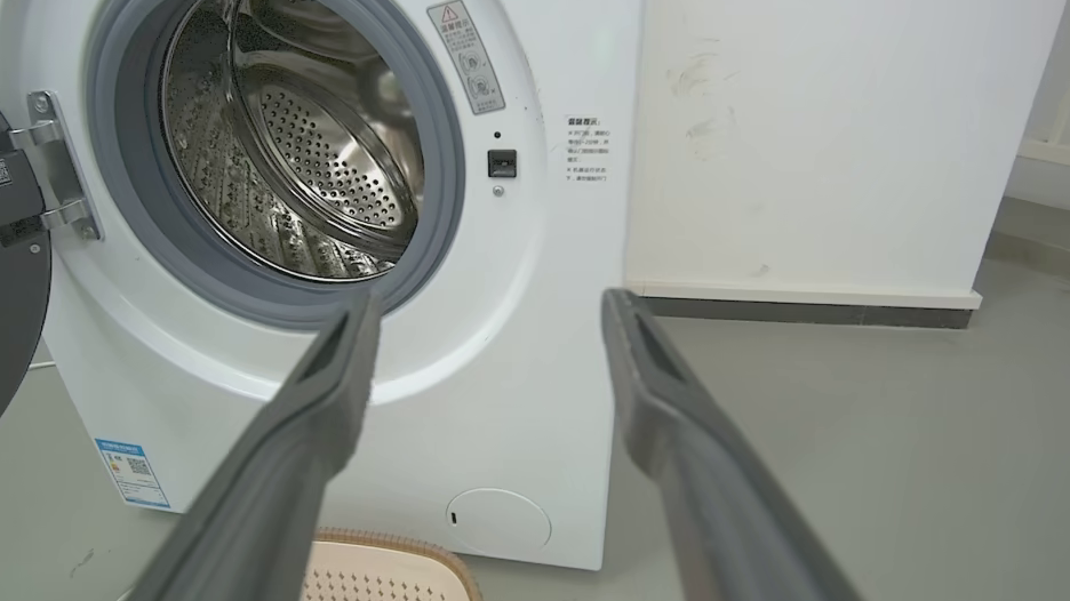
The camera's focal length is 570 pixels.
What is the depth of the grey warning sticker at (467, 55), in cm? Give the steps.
Real size ≈ 8.3 cm
Edge pixels: (443, 2), (493, 111)
Size in the image = sqrt((493 - 443)^2 + (111 - 2)^2) = 120 px
Distance = focal length * real size / size in the image = 570 * 8.3 / 120 = 39.4 cm
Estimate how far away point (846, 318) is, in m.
1.058
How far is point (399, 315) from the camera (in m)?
0.534
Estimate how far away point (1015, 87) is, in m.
0.826
